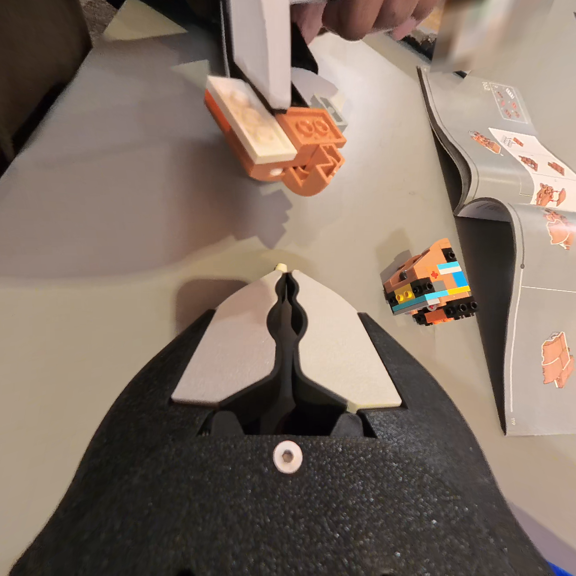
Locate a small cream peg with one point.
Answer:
(281, 267)

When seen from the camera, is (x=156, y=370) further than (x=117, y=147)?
No

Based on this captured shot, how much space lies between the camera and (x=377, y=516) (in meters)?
0.043

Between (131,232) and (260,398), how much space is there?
5.41 inches

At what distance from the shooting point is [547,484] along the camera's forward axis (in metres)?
0.152

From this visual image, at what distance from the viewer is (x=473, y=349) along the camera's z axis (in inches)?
6.73

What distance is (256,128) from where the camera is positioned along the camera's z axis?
0.240 ft

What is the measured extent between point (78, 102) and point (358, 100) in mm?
226

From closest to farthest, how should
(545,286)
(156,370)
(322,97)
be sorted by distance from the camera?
(156,370) < (322,97) < (545,286)

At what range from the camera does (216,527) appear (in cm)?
4.1

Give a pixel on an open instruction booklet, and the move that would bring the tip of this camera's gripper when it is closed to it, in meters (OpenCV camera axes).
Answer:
(514, 187), offset (0.187, -0.075, 0.055)

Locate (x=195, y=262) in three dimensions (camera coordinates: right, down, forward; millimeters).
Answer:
(-59, -16, 153)

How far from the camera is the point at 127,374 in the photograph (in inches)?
5.03

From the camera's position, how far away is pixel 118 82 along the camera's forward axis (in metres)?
0.182

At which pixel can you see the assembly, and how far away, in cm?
(274, 140), 7.4 cm

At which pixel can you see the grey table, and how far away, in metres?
(93, 218), 0.149 metres

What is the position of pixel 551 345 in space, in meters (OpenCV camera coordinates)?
(0.180, 0.039, 0.165)

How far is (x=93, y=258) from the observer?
0.466 feet

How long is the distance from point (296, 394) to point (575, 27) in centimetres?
68.1

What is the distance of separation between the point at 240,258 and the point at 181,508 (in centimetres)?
13.1

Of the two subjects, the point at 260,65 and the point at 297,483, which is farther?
the point at 260,65
